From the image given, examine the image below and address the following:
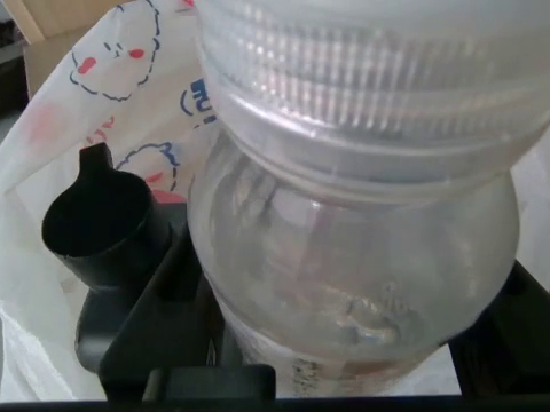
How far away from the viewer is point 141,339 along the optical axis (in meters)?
0.07

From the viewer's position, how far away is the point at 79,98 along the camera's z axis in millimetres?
201

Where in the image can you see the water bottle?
(361, 229)

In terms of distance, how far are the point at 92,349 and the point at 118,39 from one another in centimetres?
18.1

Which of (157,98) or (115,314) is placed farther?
(157,98)

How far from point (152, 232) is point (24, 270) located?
0.262ft

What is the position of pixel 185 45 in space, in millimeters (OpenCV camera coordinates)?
(-61, -110, 256)

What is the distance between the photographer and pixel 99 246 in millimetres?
99

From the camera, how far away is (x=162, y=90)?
25.2cm

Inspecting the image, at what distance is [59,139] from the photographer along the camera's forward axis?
0.19m

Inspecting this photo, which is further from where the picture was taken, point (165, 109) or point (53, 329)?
point (165, 109)

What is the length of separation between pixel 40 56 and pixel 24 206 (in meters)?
0.38

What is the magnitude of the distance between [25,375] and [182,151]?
0.15 m

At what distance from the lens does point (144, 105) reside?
0.798ft

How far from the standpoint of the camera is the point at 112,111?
22.3 cm

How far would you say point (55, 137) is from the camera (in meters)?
0.19

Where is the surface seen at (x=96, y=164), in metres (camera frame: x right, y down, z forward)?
(-0.054, -0.013, 0.116)

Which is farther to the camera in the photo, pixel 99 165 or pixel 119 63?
pixel 119 63
